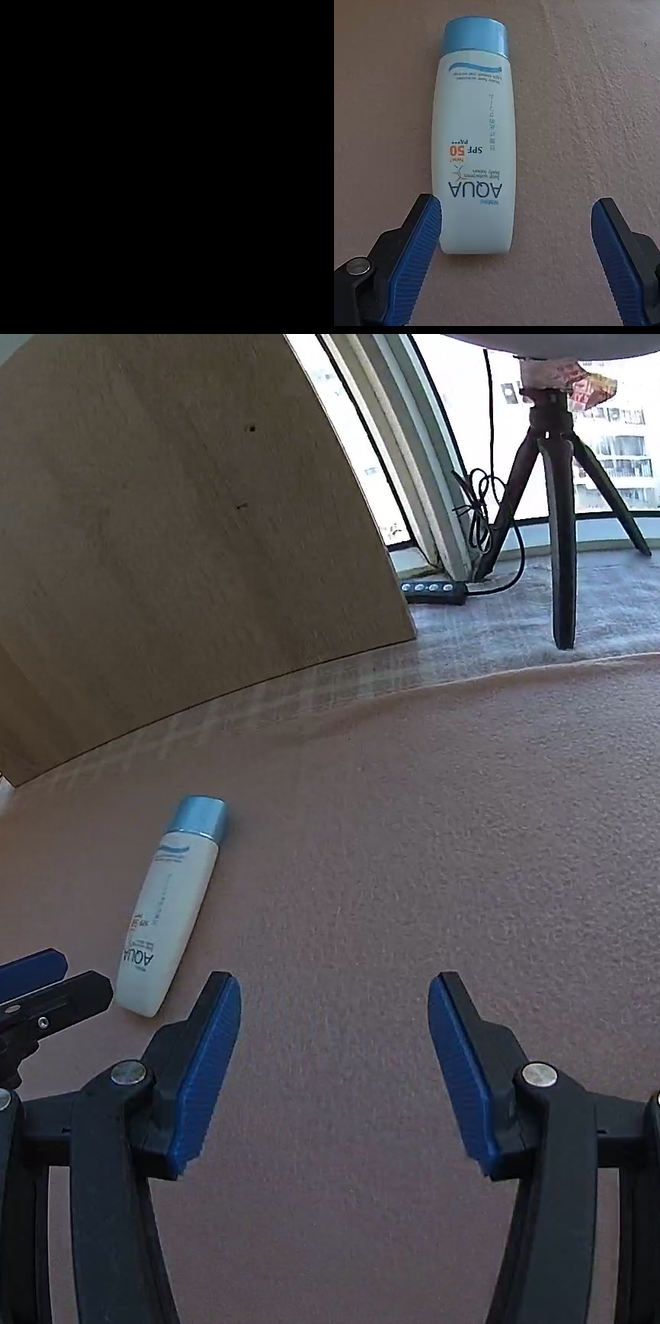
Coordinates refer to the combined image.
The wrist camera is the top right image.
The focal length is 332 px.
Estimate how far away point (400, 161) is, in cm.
16.1
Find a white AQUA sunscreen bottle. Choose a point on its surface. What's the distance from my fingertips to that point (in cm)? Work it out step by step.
Where the fingertips would meet: at (516, 201), depth ≈ 13.1 cm
White AQUA sunscreen bottle: at (475, 141), depth ≈ 15.0 cm
Ahead = object depth - fingertip depth = 15.0 - 13.1 = 1.9 cm
Right of the fingertips ≈ -1.9 cm
Down from the fingertips ≈ -2.3 cm
Distance = √(ahead² + right² + down²) = √(1.9² + (-1.9)² + (-2.3)²) = 3.5 cm
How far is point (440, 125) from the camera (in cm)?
15.6
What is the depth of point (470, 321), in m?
0.132
